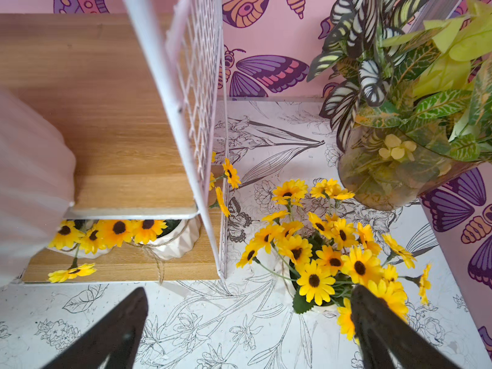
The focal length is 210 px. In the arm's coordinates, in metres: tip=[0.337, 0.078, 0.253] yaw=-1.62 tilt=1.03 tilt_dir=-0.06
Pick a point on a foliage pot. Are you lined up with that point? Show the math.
Foliage pot: pixel (384, 172)
Spot straight below the gripper: (247, 314)
Offset right in the picture ≈ 0.213 m
Offset up in the picture ≈ 0.180 m
Picture right, in the arm's axes = (cos(yaw), sin(yaw)) = (cos(-1.62), sin(-1.62)) = (-0.049, -0.999)
Picture up, in the arm's axes = (-sin(yaw), cos(yaw)) = (0.999, -0.049)
Move = offset right × picture right + offset up × picture up = 0.213 × (-0.049, -0.999) + 0.180 × (0.999, -0.049) = (0.169, -0.222) m
Target = tip + move = (0.337, 0.078) + (0.169, -0.222) = (0.506, -0.144) m
Distance to move = √(0.169² + (-0.222)²) = 0.279 m
Lined up (within 0.02 m)? 0.279 ≥ 0.02, so no
